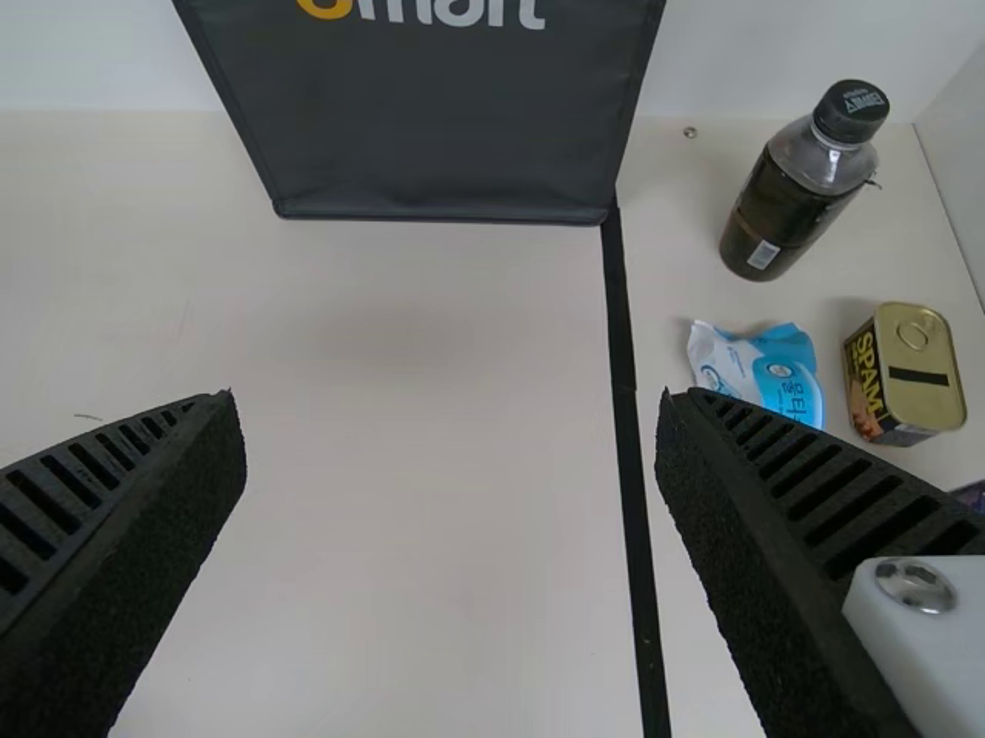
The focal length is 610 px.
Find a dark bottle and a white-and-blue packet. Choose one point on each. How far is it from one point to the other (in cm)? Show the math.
Dark bottle: pixel (793, 192), depth ≈ 43.5 cm
White-and-blue packet: pixel (757, 369), depth ≈ 43.2 cm
Offset across the image ≈ 13.1 cm
Depth offset = 43.5 − 43.2 = 0.3 cm
Straight-line distance = √(offset across the image² + depth offset²) = √(13.1² + 0.3²) = 13.1 cm
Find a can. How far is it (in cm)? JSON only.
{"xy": [905, 374], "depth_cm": 44.3}
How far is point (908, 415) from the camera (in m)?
0.428
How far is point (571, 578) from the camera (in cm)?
41.7
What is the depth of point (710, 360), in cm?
44.5
